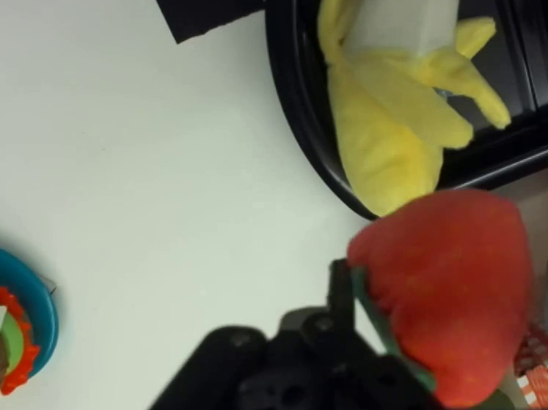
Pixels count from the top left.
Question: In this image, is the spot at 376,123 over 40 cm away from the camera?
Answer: no

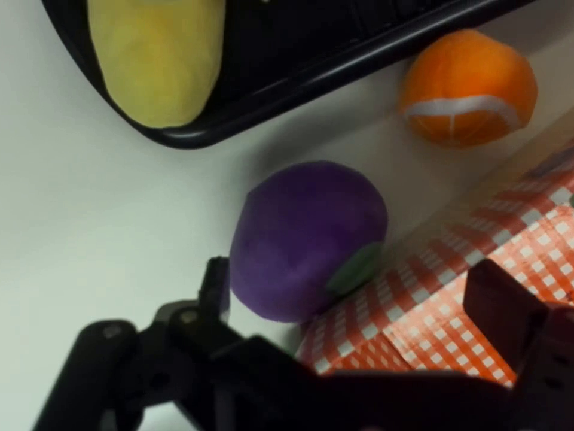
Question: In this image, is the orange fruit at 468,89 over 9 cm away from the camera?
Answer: yes

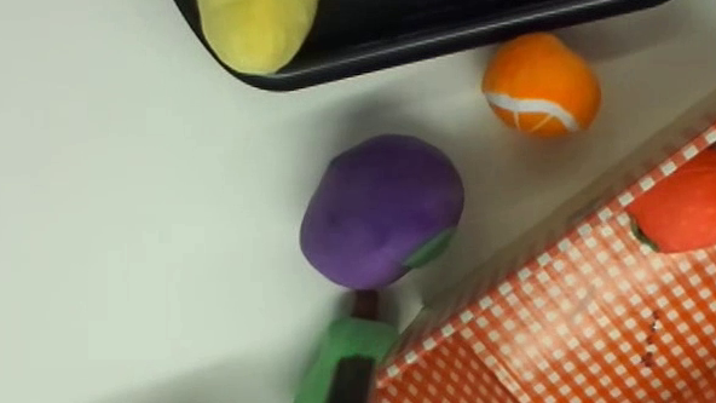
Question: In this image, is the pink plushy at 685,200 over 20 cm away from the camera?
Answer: yes

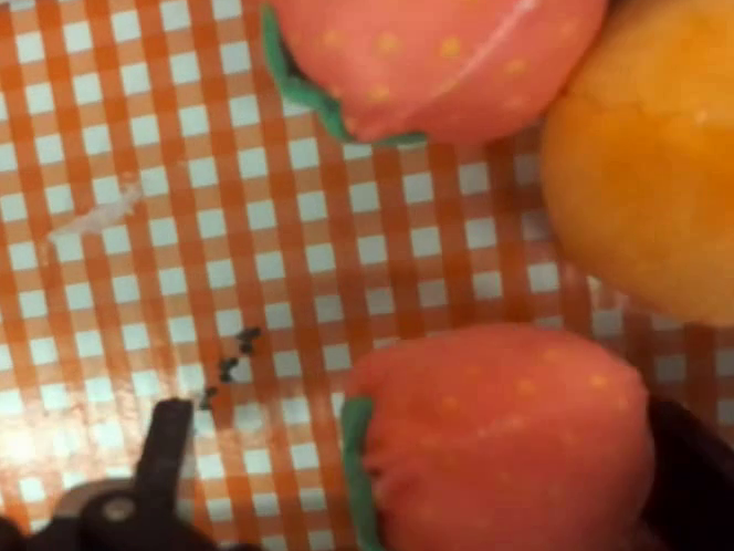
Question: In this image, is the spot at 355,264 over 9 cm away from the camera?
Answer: yes

